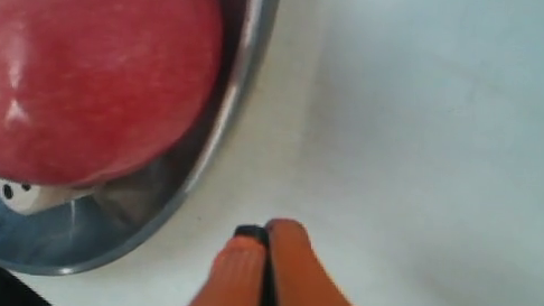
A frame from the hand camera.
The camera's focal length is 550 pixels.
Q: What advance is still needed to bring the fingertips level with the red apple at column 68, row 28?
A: Estimated 0.9 cm.
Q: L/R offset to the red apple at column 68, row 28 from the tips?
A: Looks like 4.0 cm left.
